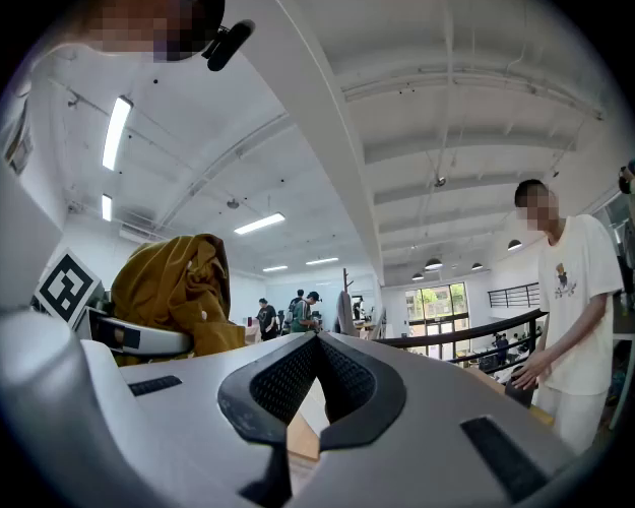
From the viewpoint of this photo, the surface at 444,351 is 498 centimeters away.
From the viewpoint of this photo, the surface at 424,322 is 574 centimeters away.
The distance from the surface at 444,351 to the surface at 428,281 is 331 centimeters.
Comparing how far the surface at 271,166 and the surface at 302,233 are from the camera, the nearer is the surface at 271,166.
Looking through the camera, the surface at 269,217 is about 246 centimeters away.
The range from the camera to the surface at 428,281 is 594 centimeters.
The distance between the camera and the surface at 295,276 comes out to 611 centimeters.
